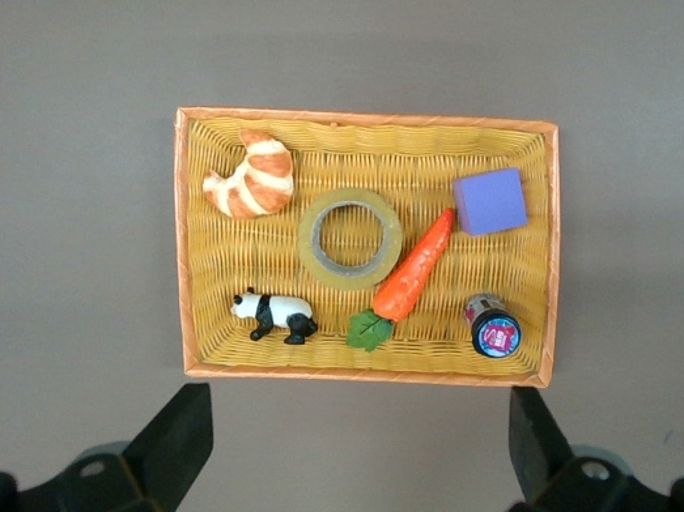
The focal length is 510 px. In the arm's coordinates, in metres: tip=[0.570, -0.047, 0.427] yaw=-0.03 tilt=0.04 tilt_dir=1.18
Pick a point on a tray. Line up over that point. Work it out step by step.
Tray: pixel (364, 116)
Going straight down, the gripper lands at: (378, 266)
Gap right in the image ≈ -0.012 m
Gap up in the image ≈ 0.155 m
Image right, in the arm's axes = (cos(yaw), sin(yaw)) = (cos(-0.03), sin(-0.03)) = (1.000, -0.030)
Image up, in the arm's axes = (-sin(yaw), cos(yaw)) = (0.030, 1.000)
Move = gap right × image right + gap up × image up = -0.012 × (1.000, -0.030) + 0.155 × (0.030, 1.000) = (-0.007, 0.155) m
Target = tip + move = (0.570, -0.047) + (-0.007, 0.155) = (0.563, 0.108) m
Length of the move = √((-0.007)² + 0.155²) = 0.155 m
Lined up already (within 0.02 m)? 0.155 ≥ 0.02, so no
